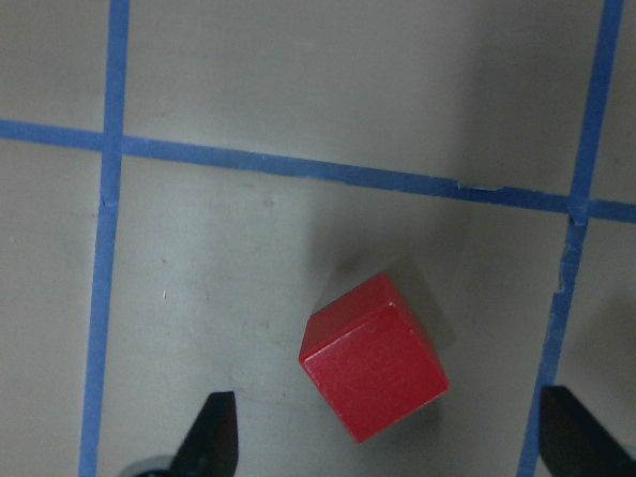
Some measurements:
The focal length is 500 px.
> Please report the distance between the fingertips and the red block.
~2.0 inches
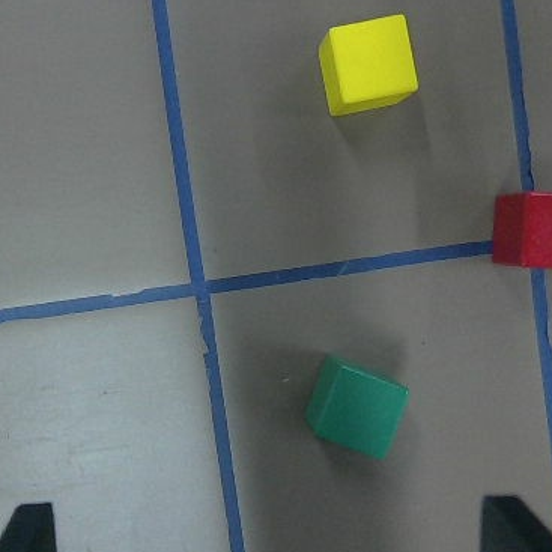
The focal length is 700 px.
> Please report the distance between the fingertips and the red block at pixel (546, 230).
~14.4 inches
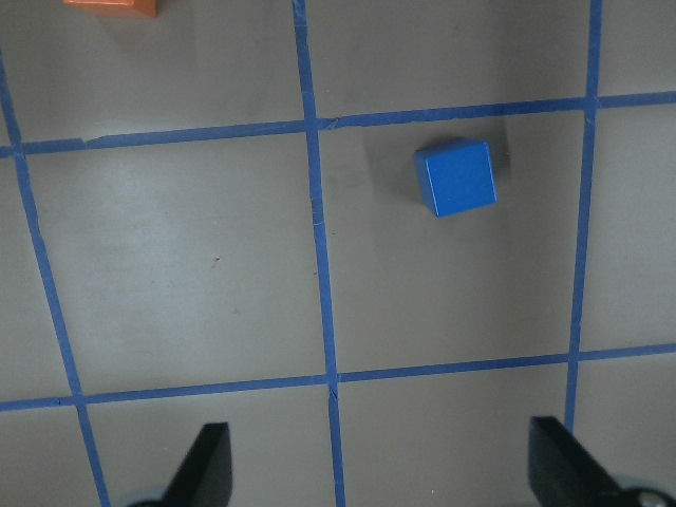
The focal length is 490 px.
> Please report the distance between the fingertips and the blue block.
~10.2 inches
